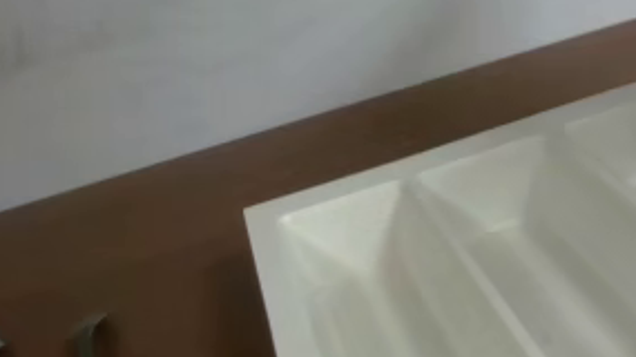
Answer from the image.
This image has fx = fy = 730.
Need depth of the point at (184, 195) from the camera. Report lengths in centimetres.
Around 55.8 centimetres
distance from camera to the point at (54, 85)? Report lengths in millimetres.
Around 583 millimetres
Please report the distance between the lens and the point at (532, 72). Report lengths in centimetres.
Around 59.6 centimetres
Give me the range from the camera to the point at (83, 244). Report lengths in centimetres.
Around 53.0 centimetres
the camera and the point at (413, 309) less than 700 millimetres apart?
Yes
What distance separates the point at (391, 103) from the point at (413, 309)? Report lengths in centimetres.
Around 26.9 centimetres
